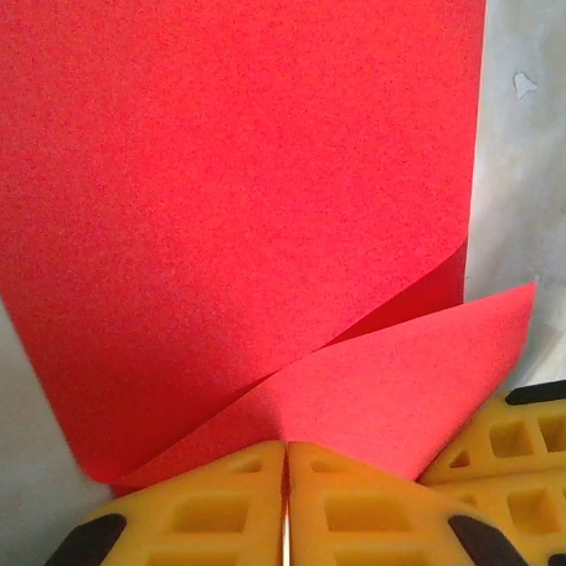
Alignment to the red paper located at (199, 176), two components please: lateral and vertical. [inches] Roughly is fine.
0 inches left, 2 inches up.
